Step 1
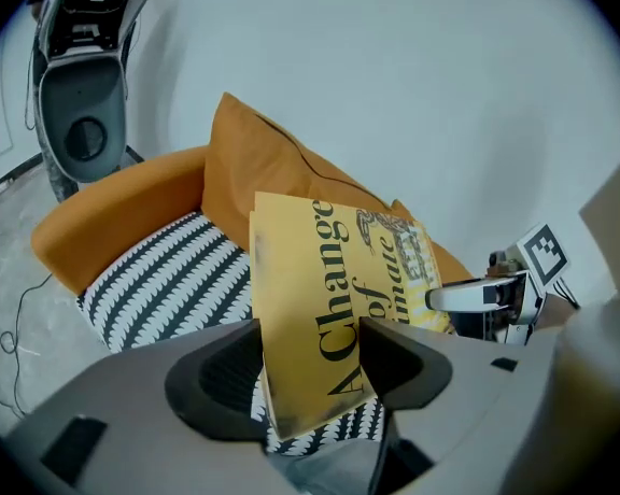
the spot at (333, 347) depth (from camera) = 9.1 centimetres
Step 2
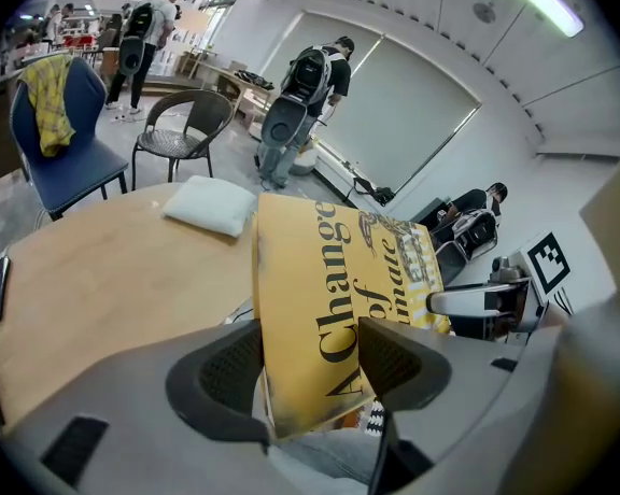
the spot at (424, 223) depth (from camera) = 176.6 centimetres
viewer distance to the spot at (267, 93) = 206.6 centimetres
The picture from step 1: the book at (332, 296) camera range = 9.9 centimetres
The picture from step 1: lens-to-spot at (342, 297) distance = 10.1 centimetres
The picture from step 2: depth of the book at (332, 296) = 10.1 centimetres
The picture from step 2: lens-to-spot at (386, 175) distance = 217.6 centimetres
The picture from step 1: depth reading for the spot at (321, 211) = 11.0 centimetres
